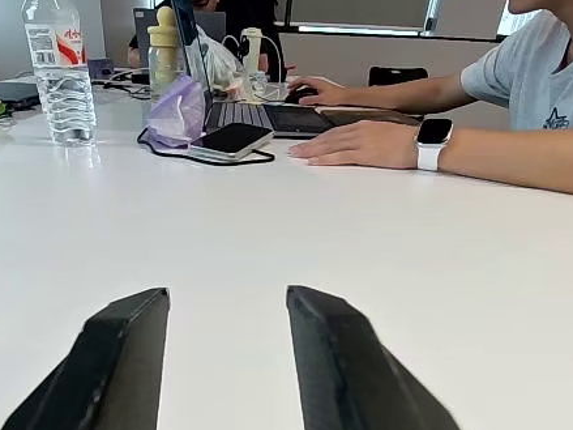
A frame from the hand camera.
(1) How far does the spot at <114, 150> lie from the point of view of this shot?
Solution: About 0.597 m
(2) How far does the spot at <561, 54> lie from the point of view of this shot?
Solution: About 0.772 m
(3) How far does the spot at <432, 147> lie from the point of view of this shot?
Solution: About 0.576 m
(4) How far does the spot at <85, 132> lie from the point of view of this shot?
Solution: About 0.557 m
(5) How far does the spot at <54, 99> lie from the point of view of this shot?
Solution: About 0.524 m
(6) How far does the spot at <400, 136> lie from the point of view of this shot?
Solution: About 0.595 m
